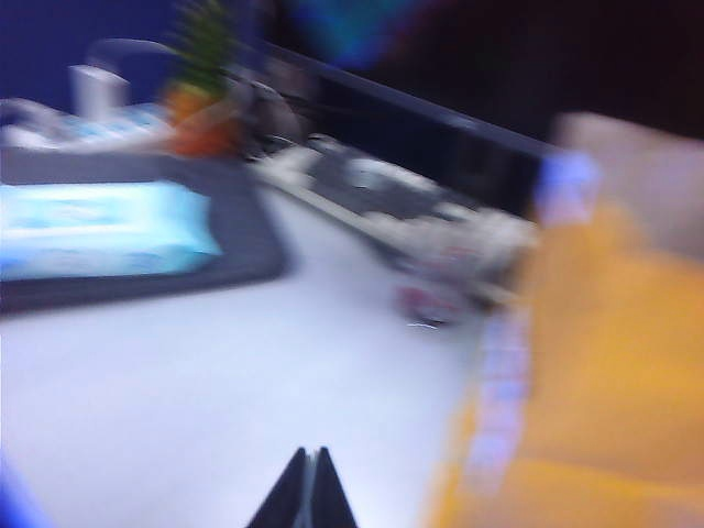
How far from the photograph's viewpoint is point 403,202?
646 mm

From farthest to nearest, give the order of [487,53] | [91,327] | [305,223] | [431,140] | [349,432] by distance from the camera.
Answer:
[431,140], [305,223], [487,53], [91,327], [349,432]

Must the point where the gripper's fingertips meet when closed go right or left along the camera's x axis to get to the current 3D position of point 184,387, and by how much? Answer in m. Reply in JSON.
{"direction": "left", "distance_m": 0.133}

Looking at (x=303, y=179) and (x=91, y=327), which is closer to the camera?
(x=91, y=327)

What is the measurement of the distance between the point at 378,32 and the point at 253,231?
0.875 ft

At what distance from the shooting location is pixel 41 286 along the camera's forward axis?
44.9 centimetres

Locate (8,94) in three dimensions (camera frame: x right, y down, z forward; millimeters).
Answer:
(-465, -224, 664)

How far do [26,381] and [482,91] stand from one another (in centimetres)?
48.9

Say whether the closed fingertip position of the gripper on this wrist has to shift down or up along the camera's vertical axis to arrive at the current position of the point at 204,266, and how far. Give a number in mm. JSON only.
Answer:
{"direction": "up", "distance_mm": 33}

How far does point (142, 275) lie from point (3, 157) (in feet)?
0.894

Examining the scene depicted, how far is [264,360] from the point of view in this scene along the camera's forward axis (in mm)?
450

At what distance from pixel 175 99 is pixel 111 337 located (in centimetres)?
37.5

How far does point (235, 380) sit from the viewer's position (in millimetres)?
425

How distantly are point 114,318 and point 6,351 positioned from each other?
86mm

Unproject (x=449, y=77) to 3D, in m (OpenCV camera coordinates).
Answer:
(0.097, -0.197, 0.536)

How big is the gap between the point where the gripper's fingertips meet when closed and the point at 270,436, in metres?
0.313

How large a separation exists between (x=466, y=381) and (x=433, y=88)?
1.030 feet

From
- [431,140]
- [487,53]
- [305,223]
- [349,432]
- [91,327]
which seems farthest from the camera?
[431,140]

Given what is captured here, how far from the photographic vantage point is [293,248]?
606mm

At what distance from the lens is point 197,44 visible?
65.3 centimetres

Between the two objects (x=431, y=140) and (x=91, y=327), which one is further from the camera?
(x=431, y=140)

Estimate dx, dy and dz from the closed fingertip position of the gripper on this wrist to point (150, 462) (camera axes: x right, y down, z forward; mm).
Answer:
(-137, 103, 257)

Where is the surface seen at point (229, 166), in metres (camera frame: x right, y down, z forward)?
(-0.180, -0.134, 0.699)

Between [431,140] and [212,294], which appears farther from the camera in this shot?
[431,140]

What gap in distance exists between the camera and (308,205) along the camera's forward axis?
0.701 m

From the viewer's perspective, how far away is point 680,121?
0.423 m

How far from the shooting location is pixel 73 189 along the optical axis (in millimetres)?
505
